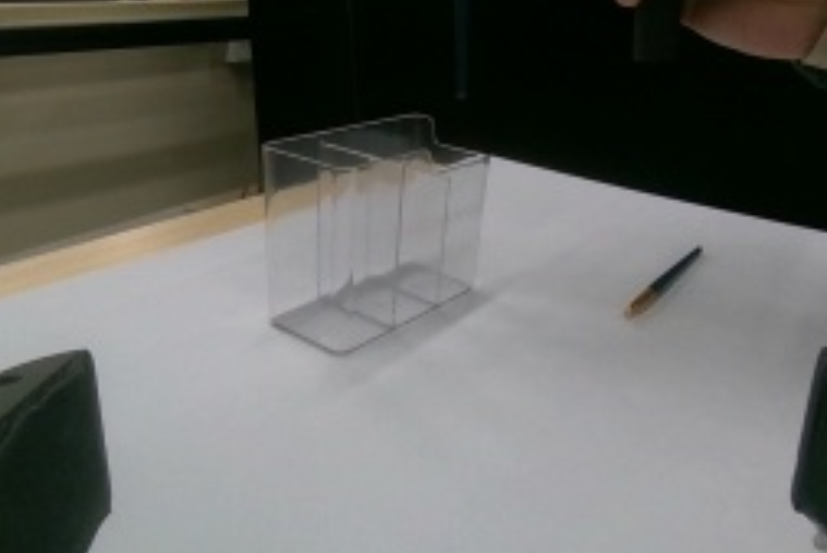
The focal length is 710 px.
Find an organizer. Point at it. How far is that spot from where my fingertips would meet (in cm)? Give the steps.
Where the fingertips would meet: at (445, 368), depth ≈ 11.2 cm
Organizer: at (371, 191), depth ≈ 33.5 cm
Ahead = object depth - fingertip depth = 33.5 - 11.2 = 22.3 cm
Right of the fingertips ≈ -1.4 cm
Down from the fingertips ≈ -7.0 cm
Straight-line distance = √(ahead² + right² + down²) = √(22.3² + (-1.4)² + (-7.0)²) = 23.4 cm
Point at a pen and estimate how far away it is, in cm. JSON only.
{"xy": [645, 299], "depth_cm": 43.3}
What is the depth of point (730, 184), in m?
1.037
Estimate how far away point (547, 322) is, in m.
0.414
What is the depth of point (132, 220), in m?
1.773
